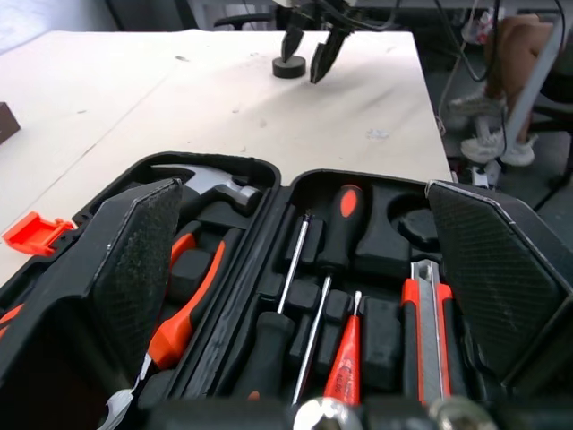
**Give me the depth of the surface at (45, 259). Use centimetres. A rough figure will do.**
24 cm

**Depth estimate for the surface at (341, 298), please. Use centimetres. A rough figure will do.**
21 cm

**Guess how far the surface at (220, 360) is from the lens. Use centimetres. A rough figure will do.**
18 cm

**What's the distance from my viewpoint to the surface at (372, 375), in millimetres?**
178 mm

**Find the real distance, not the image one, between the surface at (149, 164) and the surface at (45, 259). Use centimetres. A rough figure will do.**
12 cm

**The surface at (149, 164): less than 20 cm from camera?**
Nope

